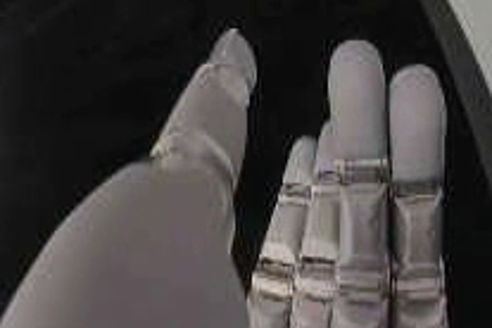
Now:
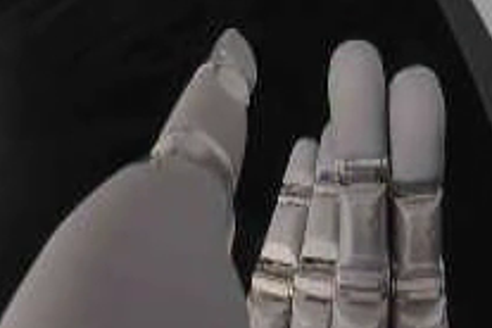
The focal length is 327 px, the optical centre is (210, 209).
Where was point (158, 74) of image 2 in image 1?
[159, 78]
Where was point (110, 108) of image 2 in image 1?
[111, 108]
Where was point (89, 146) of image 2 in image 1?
[90, 145]
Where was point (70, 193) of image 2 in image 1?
[70, 191]
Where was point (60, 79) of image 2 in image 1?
[62, 78]
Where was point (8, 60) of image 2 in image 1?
[9, 56]
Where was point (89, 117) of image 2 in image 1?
[90, 117]
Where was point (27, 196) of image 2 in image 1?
[27, 192]
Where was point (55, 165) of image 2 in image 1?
[56, 162]
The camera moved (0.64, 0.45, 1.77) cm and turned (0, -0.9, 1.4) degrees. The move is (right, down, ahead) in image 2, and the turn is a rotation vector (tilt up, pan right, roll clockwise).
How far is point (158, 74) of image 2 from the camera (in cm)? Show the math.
Match in image 1: (159, 78)
Lens distortion: too large to triangulate
Depth ≈ 69.9 cm
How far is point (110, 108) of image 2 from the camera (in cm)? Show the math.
Match in image 1: (111, 108)
Lens distortion: too large to triangulate
Depth ≈ 73.1 cm
